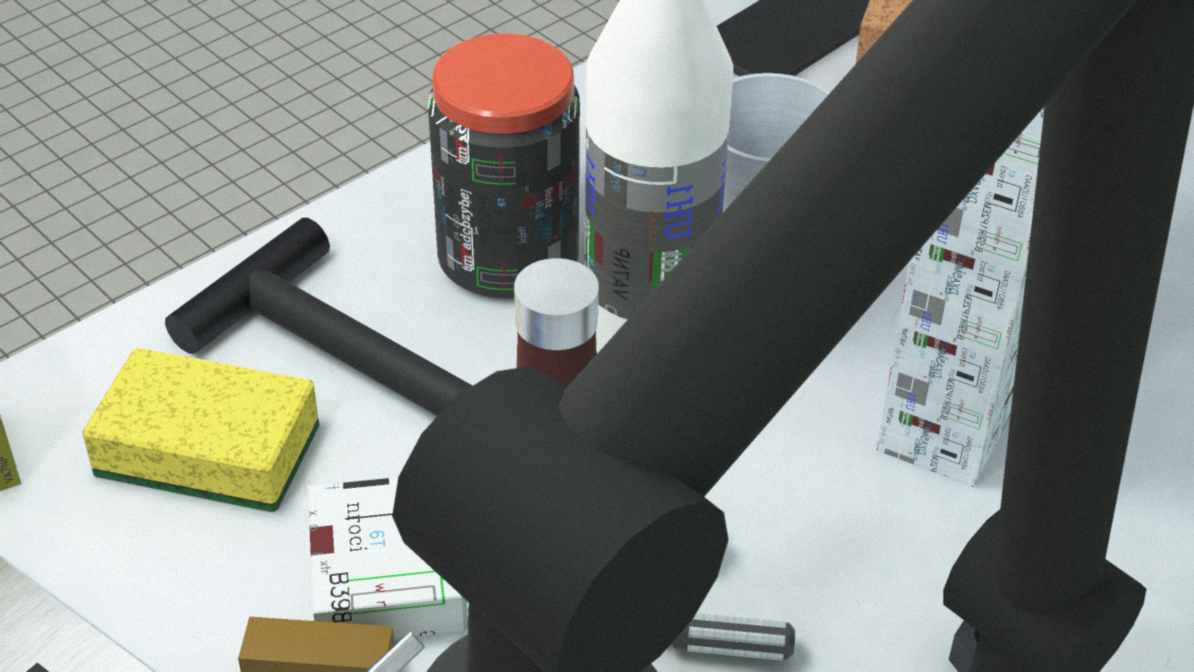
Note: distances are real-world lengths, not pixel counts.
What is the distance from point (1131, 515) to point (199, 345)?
1.722 feet

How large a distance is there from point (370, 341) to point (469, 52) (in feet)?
0.57

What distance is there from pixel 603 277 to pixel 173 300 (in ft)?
0.88

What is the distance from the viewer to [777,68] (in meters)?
1.25

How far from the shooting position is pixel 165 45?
8.155ft

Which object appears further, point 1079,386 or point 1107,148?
point 1079,386

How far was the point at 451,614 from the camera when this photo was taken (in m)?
0.90

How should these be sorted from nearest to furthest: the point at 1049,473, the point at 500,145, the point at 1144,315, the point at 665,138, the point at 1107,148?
the point at 1107,148, the point at 1144,315, the point at 1049,473, the point at 665,138, the point at 500,145

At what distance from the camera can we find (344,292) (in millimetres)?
1089

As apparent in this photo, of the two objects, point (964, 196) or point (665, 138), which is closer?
point (964, 196)

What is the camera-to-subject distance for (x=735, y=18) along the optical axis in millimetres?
1292

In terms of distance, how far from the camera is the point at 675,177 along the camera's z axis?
945 millimetres

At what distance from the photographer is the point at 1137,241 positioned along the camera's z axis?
550 millimetres

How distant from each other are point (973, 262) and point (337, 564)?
34.6 cm

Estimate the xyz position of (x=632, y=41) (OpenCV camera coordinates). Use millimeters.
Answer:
(18, -147, 907)

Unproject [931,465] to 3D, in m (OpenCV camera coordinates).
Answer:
(0.181, 0.070, 0.987)

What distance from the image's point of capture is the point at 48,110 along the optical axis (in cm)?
237.5
